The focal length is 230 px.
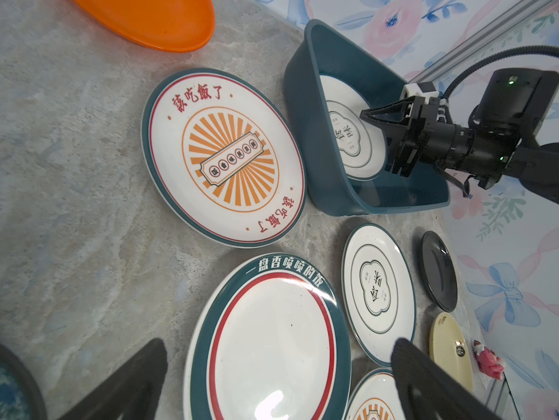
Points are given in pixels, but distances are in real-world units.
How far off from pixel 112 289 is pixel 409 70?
79.4 cm

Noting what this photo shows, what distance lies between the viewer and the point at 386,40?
21.13 inches

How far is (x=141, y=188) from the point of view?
196 millimetres

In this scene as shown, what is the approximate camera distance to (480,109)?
317mm

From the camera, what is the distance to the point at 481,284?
60.2cm

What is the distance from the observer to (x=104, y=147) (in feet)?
0.61

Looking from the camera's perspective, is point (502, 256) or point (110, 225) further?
point (502, 256)

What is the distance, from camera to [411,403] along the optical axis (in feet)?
0.27

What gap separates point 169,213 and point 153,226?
17mm

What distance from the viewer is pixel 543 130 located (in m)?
0.52

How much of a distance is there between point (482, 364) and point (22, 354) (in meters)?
0.72

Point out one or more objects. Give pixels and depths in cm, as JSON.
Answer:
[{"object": "navy-rimmed plate", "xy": [270, 349], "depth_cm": 22.4}, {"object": "sunburst plate", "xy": [223, 160], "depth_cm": 24.9}]

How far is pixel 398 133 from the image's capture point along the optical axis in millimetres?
343

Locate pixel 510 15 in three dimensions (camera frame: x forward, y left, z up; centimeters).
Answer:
(52.7, -51.8, 40.8)

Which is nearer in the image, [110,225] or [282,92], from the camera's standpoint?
[110,225]

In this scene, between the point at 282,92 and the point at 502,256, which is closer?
the point at 282,92

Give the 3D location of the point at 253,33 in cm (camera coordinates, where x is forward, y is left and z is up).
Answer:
(33.6, 3.7, 23.2)

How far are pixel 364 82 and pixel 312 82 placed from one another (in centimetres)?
20.6
